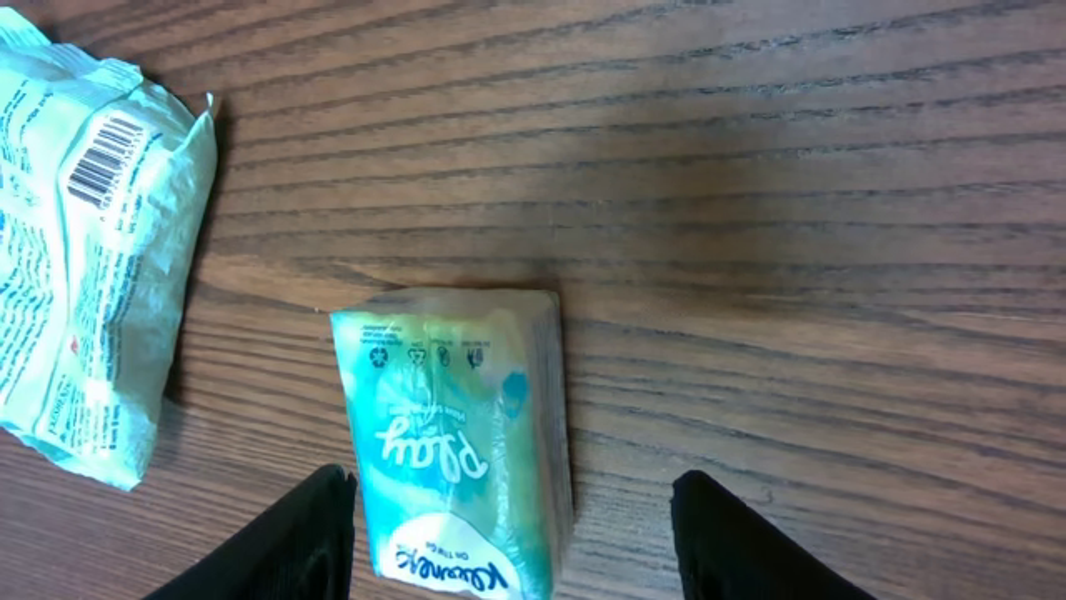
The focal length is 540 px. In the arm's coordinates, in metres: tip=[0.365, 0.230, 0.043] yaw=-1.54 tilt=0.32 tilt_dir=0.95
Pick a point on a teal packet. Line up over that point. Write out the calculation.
Teal packet: pixel (450, 352)
Going straight down, the gripper lands at: (570, 402)
Offset right in the image ≈ -0.022 m
Offset up in the image ≈ 0.018 m
Image right, in the arm's axes = (cos(yaw), sin(yaw)) = (cos(-1.54), sin(-1.54)) = (0.031, -1.000)
Image up, in the arm's axes = (-sin(yaw), cos(yaw)) = (1.000, 0.031)
Move = offset right × image right + offset up × image up = -0.022 × (0.031, -1.000) + 0.018 × (1.000, 0.031) = (0.017, 0.023) m
Target = tip + move = (0.365, 0.230) + (0.017, 0.023) = (0.382, 0.253) m
Distance to move = √(0.017² + 0.023²) = 0.029 m
Lined up before moving (within 0.02 m)? 0.029 ≥ 0.02, so no
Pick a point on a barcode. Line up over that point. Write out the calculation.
Barcode: pixel (94, 182)
Going straight down, the gripper lands at: (570, 402)
Offset right in the image ≈ -0.122 m
Offset up in the image ≈ 0.052 m
Image right, in the arm's axes = (cos(yaw), sin(yaw)) = (cos(-1.54), sin(-1.54)) = (0.031, -1.000)
Image up, in the arm's axes = (-sin(yaw), cos(yaw)) = (1.000, 0.031)
Move = offset right × image right + offset up × image up = -0.122 × (0.031, -1.000) + 0.052 × (1.000, 0.031) = (0.048, 0.124) m
Target = tip + move = (0.365, 0.230) + (0.048, 0.124) = (0.413, 0.354) m
Distance to move = √(0.048² + 0.124²) = 0.133 m
Lined up before moving (within 0.02 m)? 0.133 ≥ 0.02, so no
